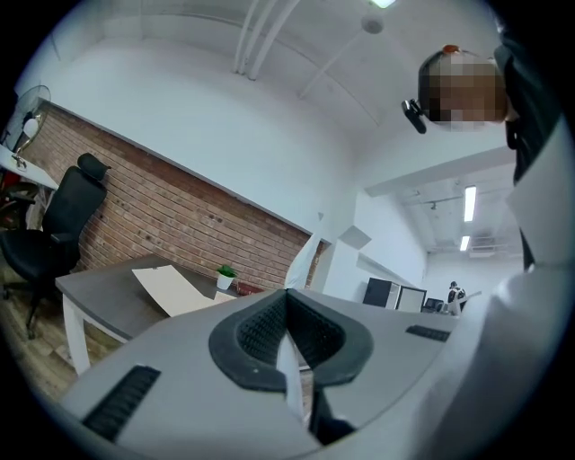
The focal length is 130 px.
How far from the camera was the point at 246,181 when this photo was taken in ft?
3.38

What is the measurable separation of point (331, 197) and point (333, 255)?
63.6 cm

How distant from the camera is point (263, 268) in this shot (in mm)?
1177

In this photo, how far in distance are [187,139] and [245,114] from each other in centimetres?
60.8

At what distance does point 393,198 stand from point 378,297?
81.24 inches

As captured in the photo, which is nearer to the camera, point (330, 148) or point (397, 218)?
point (330, 148)

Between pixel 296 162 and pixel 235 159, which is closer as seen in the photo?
pixel 235 159

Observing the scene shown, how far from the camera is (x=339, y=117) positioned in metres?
1.60

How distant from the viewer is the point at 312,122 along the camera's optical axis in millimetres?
1443

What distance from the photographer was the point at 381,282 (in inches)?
64.15

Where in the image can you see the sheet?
[290, 365]

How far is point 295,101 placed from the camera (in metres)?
1.36

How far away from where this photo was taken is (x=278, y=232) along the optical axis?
1.27 meters

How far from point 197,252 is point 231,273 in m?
0.34

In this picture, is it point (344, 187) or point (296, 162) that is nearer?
point (296, 162)

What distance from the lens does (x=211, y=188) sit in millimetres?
1024

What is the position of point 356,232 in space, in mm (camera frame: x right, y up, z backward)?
(724, -50, -1318)

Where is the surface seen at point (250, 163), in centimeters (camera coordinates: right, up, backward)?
(-30.4, 53.2, -105.2)
